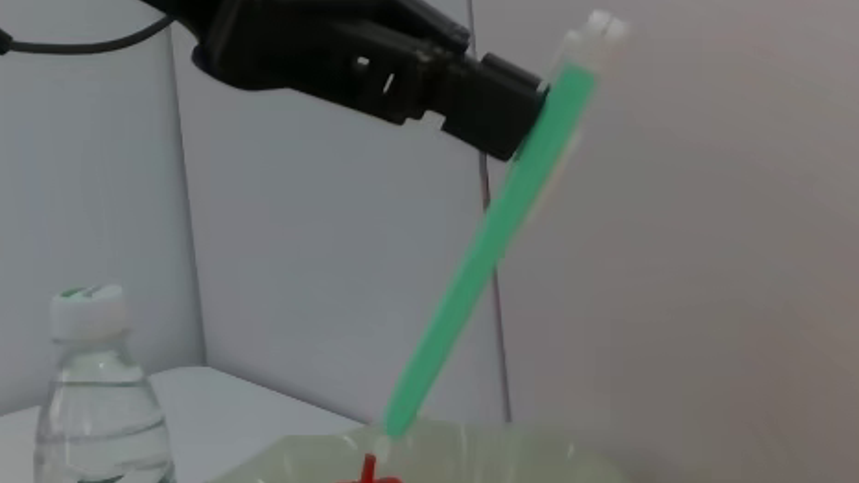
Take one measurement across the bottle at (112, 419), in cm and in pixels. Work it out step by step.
Physical span ≈ 5.4 cm
Opposite edges: (38, 424), (165, 417)
Span in pixels = √((165 − 38)² + (424 − 417)²) = 127 px
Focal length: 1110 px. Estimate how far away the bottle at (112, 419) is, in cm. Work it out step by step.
Distance = focal length × physical span ÷ span in pixels = 1110 × 5.4 ÷ 127 = 47.2 cm
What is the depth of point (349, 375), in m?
0.83
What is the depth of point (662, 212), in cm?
57.5
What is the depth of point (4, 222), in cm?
93.7
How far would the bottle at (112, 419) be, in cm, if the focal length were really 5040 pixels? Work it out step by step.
Distance = focal length × physical span ÷ span in pixels = 5040 × 5.4 ÷ 127 = 214.3 cm
